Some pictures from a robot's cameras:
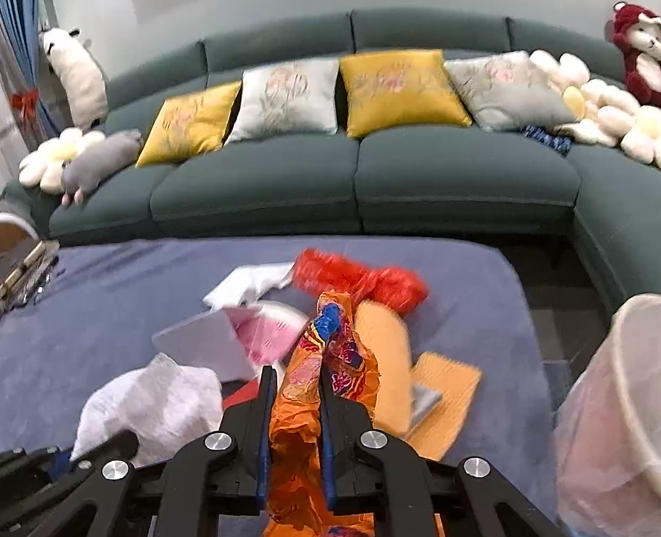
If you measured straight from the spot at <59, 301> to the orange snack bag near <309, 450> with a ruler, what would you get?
675 millimetres

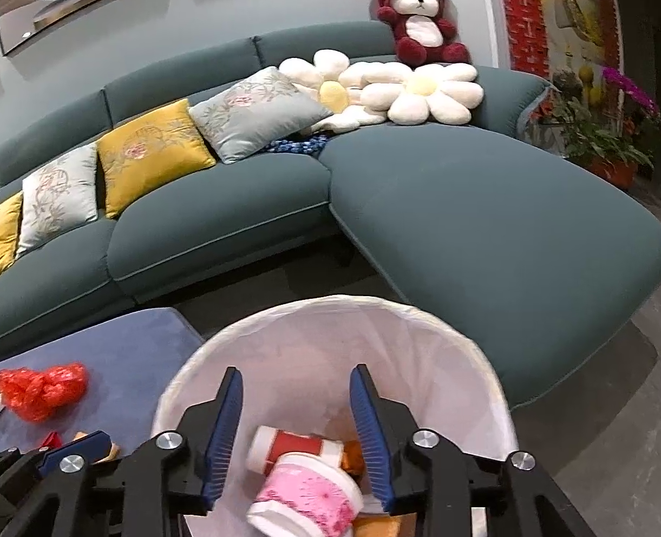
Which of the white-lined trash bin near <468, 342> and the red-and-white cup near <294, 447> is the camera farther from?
the red-and-white cup

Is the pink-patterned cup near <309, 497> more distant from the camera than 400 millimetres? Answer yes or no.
no

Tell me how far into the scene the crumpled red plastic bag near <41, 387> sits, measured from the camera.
289 millimetres

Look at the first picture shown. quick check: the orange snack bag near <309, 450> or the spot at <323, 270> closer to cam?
the orange snack bag near <309, 450>

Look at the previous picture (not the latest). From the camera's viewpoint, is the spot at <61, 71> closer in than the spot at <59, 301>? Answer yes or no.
no

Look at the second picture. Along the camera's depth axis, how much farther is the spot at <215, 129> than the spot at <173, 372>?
729 millimetres

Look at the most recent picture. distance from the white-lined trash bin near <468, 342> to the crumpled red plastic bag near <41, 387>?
485 millimetres

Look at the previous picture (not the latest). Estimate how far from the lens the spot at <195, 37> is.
1341 millimetres

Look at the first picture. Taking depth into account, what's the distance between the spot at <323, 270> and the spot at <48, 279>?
682 millimetres

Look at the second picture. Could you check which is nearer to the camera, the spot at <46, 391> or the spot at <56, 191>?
the spot at <46, 391>

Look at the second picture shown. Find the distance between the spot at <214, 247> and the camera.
893 millimetres

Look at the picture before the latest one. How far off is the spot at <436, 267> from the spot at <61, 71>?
2319 millimetres

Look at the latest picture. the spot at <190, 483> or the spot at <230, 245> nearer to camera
the spot at <190, 483>

